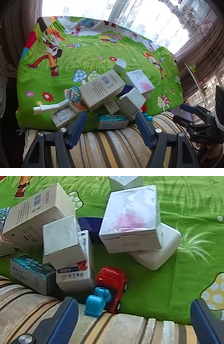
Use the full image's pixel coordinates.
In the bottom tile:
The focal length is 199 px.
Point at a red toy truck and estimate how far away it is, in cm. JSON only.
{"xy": [112, 284], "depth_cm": 21.8}
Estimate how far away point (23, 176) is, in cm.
38.0
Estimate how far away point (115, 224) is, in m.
0.224
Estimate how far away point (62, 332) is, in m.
0.088
